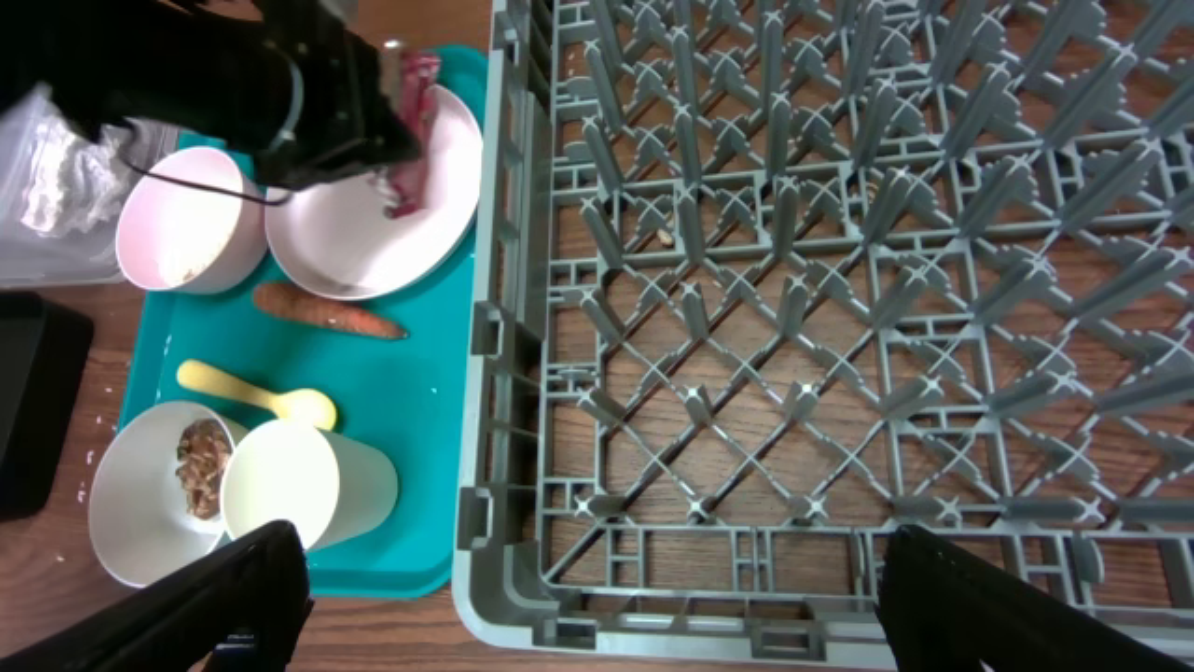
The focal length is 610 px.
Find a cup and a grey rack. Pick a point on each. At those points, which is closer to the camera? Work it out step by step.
Cup: at (312, 478), depth ≈ 33.5 cm
Grey rack: at (840, 202), depth ≈ 37.4 cm
Depths: 33.5 < 37.4
Closer: cup
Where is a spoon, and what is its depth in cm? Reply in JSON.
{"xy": [305, 404], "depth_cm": 42.8}
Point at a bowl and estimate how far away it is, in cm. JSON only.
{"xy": [193, 245], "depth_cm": 50.2}
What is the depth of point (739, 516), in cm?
34.5
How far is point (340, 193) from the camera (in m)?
0.482
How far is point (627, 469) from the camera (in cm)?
36.8
